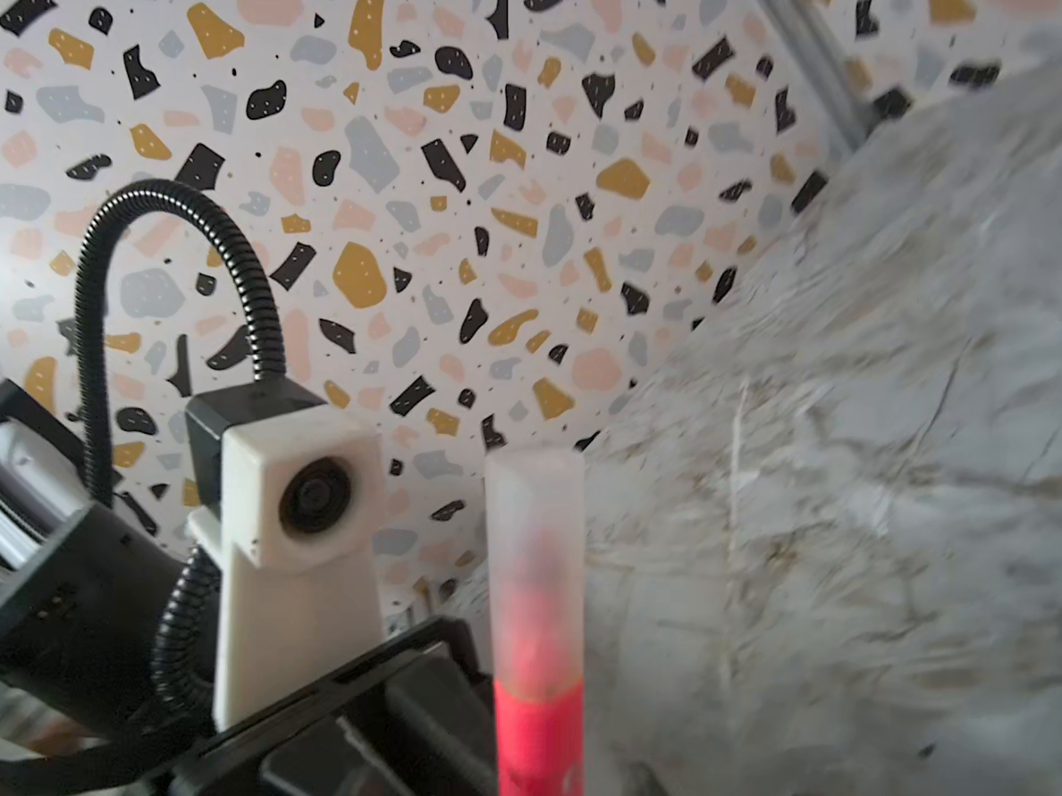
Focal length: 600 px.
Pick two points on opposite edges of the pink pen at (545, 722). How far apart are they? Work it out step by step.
Actual size ≈ 1.5 cm
Edge pixels: (496, 722), (581, 722)
Apparent size = 581 − 496 = 85 px
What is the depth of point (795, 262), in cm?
60.1
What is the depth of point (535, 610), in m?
0.096
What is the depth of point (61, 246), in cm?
61.4
